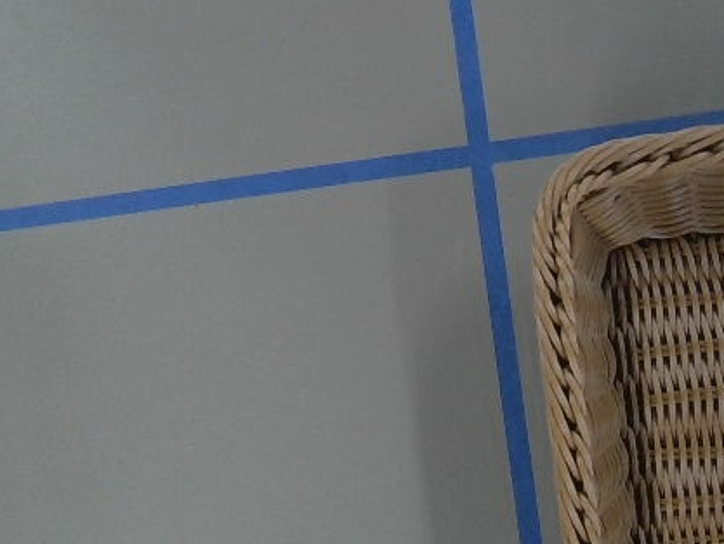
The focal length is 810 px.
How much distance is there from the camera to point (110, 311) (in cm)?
38.5

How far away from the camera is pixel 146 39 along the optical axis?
0.39m

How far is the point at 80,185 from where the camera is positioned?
39.1cm

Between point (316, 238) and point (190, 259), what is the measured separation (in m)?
0.06

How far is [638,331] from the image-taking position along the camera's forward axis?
1.132ft

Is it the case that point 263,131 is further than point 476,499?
Yes

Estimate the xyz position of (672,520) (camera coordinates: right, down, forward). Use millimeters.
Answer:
(134, 107, 334)

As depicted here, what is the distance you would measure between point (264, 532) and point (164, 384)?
3.27 inches

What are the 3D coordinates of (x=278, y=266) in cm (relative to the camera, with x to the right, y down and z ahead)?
(-3.9, -0.2, 37.8)

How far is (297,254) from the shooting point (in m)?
0.38

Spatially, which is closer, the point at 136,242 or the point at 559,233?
the point at 559,233

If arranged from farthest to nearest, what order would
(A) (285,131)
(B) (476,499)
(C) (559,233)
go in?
(A) (285,131) → (B) (476,499) → (C) (559,233)

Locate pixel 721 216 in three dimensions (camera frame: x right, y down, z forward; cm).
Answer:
(15.1, -2.4, 33.4)

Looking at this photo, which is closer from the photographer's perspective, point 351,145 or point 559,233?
point 559,233

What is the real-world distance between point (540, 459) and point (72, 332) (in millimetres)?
226

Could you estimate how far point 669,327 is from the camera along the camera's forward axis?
0.34 m

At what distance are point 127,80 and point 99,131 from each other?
0.03m

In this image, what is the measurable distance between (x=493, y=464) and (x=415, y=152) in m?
0.15

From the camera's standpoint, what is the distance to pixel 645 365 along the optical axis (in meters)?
0.34

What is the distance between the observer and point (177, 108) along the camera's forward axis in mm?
388

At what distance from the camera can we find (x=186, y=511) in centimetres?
37.3

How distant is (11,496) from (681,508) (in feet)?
1.00

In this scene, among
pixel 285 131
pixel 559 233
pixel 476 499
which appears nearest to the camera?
pixel 559 233
